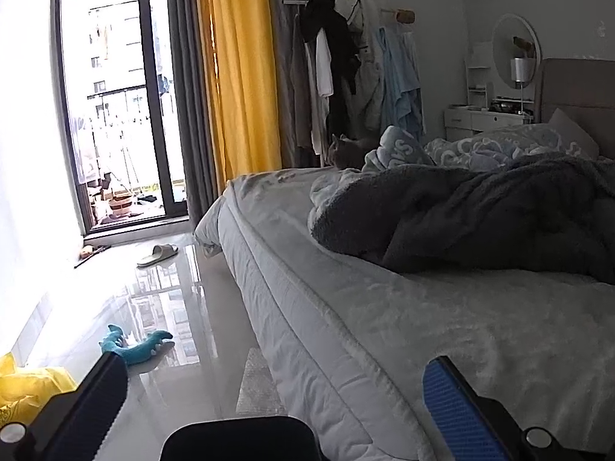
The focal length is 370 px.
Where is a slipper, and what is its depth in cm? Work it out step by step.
Position in the image: (163, 251)
Endpoints: (138, 261), (175, 246)
Size in the image = √((175 − 138)² + (261 − 246)²) = 40 px
Actual size ≈ 21.8 cm
Distance from the camera = focal length × actual size / size in the image = 370 × 21.8 / 40 = 201.7 cm
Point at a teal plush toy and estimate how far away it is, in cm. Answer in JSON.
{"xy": [133, 354], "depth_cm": 108.1}
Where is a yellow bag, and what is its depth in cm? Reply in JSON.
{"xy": [9, 393], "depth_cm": 72.5}
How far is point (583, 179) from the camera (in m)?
0.508
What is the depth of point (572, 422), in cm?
22.6
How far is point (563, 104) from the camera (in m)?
1.537
